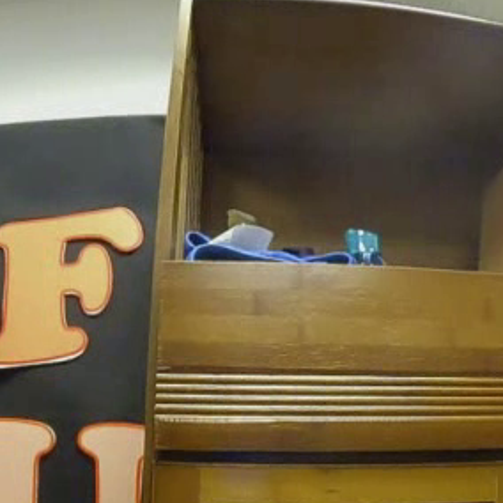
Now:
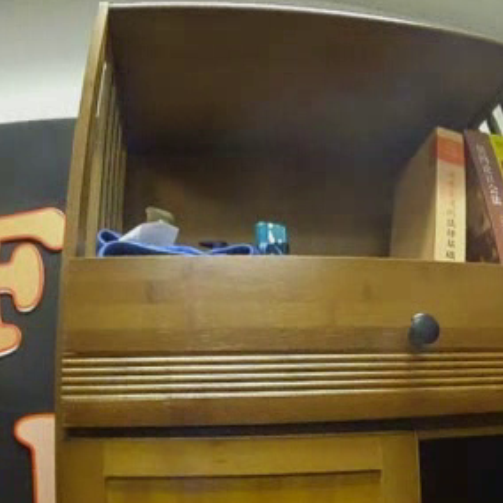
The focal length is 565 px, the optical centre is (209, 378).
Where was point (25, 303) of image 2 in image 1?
[92, 306]
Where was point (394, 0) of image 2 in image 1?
[460, 5]
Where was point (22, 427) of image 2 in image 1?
[86, 436]
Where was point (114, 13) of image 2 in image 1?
[199, 2]
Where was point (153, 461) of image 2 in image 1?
[255, 489]
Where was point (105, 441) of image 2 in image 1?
[203, 466]
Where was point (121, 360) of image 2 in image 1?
[222, 376]
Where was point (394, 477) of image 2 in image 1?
out of view
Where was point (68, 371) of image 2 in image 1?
[163, 386]
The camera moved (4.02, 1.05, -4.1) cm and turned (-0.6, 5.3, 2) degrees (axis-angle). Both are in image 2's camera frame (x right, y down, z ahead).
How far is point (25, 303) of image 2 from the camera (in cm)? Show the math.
Match in image 1: (92, 306)
Lens distortion: too large to triangulate
Depth: about 96.0 cm
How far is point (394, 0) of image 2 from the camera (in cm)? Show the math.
Match in image 1: (460, 5)
Lens distortion: too large to triangulate
Depth: about 187.1 cm
